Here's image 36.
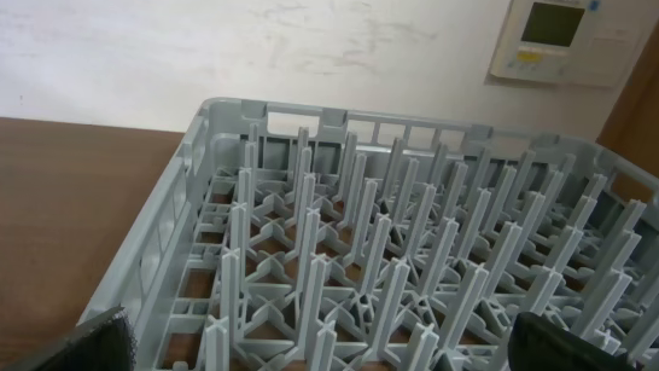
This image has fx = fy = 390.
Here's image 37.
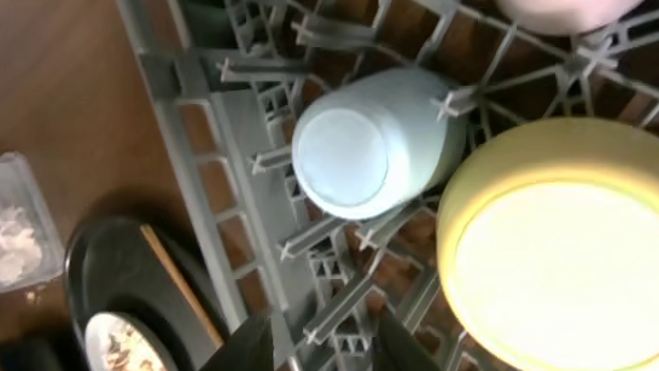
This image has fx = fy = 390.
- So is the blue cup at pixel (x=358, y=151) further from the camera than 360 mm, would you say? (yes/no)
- No
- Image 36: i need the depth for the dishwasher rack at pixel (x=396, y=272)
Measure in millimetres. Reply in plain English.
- Somewhere near 260 mm.
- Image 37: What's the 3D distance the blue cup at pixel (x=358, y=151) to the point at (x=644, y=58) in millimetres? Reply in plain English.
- Roughly 152 mm in a straight line.
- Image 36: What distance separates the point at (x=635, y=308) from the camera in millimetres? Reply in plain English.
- 384 mm or so.
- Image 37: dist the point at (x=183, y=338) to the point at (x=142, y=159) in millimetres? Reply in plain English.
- It's about 213 mm.
